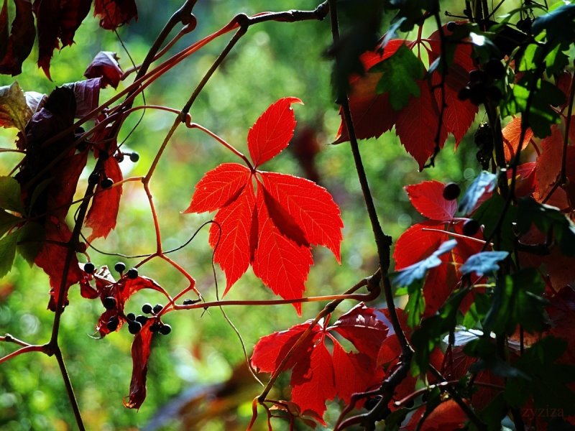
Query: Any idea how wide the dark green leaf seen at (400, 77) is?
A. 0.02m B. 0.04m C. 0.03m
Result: B.
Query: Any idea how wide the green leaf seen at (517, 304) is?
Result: 0.04m.
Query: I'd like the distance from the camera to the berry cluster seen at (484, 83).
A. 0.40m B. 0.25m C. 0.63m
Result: C.
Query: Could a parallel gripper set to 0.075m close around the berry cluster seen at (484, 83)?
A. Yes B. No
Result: A.
